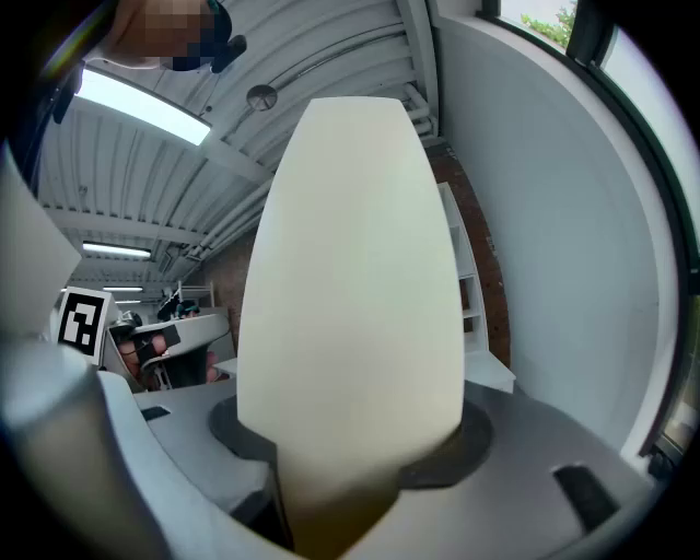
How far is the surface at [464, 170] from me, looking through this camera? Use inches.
46.3in
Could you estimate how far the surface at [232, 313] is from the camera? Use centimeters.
230.7cm
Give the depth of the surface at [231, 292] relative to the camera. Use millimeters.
2342mm
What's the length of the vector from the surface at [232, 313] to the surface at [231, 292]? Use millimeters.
337mm
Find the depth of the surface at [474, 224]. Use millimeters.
1161mm
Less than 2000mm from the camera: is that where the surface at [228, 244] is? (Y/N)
N
